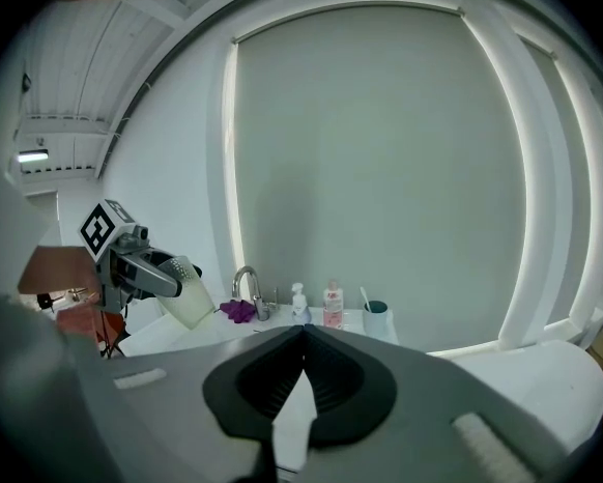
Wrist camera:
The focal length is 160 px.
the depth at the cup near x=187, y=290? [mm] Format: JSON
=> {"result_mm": 163}
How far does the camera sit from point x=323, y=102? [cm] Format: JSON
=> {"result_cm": 58.0}
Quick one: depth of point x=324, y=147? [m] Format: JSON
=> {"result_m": 0.623}
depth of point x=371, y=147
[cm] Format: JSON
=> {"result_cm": 56.7}
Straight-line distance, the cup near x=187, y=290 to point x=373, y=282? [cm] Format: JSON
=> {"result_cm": 69.7}
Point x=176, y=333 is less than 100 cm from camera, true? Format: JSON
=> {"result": true}
